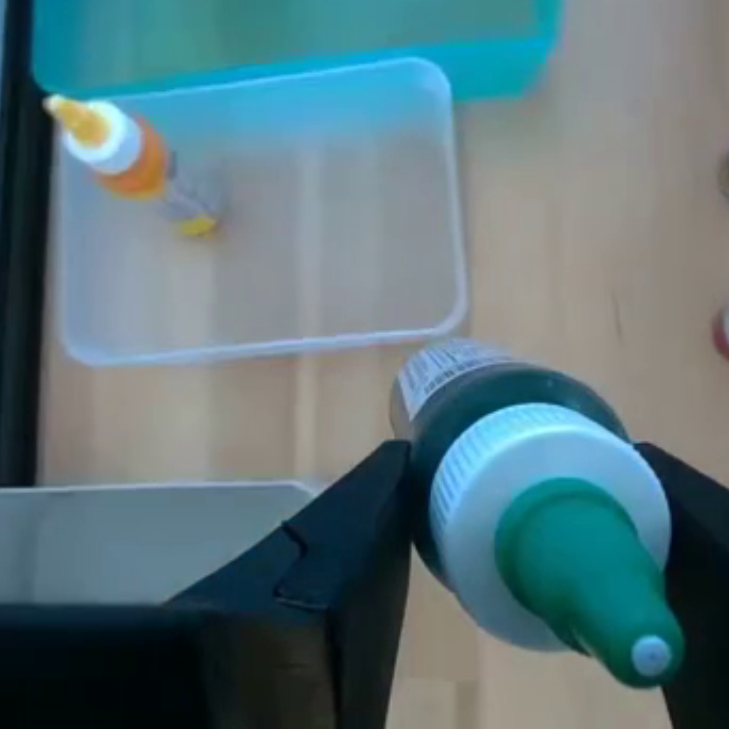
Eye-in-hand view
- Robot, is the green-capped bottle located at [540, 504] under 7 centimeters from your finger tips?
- Yes.
